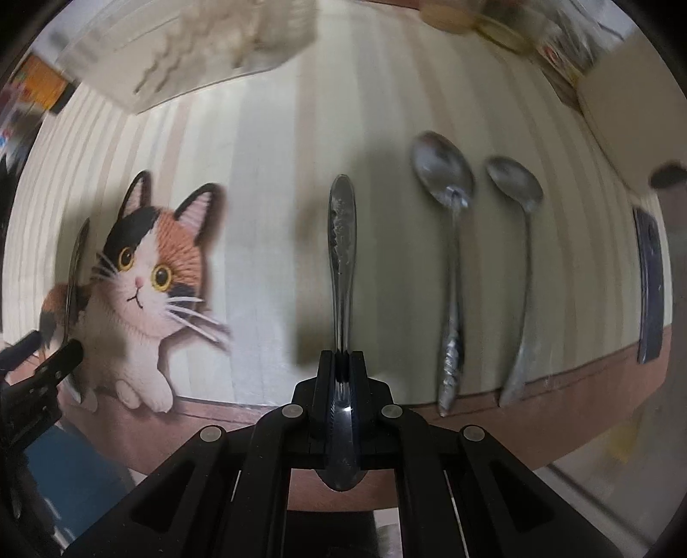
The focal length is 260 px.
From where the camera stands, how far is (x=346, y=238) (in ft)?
0.421

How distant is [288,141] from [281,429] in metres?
0.146

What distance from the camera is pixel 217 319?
0.436ft

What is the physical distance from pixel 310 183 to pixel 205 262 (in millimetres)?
72

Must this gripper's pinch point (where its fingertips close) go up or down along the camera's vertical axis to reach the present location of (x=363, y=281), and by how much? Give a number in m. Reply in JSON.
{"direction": "up", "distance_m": 0.042}

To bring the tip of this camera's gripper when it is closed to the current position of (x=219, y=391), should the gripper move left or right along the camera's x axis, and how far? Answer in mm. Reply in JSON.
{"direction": "left", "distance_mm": 70}

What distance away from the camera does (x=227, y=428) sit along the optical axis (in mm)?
131

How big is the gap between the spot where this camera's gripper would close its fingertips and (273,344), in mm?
38

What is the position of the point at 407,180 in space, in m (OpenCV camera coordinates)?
(0.036, -0.062, 0.134)

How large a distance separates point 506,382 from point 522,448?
0.063 metres

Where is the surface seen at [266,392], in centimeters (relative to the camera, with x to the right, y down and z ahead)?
(-4.0, 5.3, 13.1)

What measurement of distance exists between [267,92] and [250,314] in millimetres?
147

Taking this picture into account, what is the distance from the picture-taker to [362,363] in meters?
0.106

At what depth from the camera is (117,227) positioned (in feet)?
0.447

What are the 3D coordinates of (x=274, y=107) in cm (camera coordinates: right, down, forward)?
(-4.3, -11.9, 13.7)

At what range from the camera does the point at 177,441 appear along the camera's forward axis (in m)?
0.131

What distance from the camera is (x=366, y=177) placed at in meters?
0.134

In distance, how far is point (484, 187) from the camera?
13.3cm

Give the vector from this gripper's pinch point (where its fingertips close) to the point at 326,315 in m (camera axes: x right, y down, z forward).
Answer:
(-0.008, -0.026, 0.003)

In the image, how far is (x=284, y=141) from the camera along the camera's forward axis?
0.445 feet

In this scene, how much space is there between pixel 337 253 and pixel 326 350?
1.90 inches

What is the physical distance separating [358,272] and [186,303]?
0.098 metres
